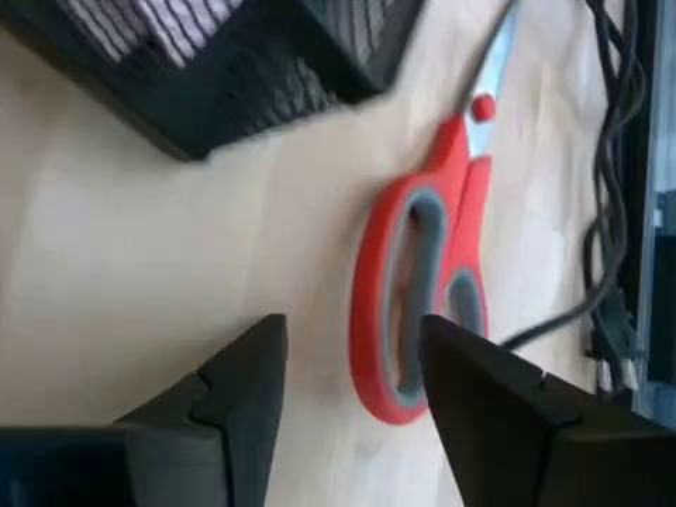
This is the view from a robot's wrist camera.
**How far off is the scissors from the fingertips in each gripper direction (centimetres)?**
3.0 centimetres right, 2.3 centimetres up, 4.3 centimetres forward.

